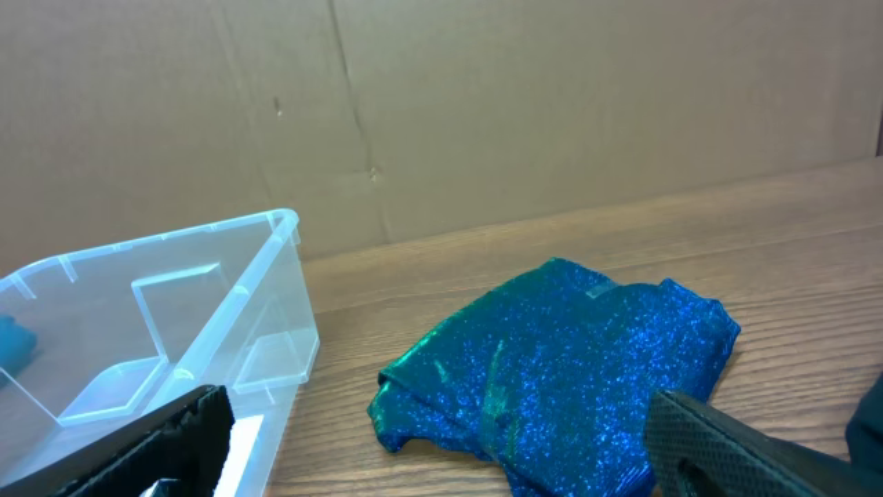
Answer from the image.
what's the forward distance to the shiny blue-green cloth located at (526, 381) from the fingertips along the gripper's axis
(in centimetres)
~17.0 cm.

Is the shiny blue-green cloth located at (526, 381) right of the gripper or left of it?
Right.

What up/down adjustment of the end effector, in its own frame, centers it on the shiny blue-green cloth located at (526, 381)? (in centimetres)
14.1 cm down.

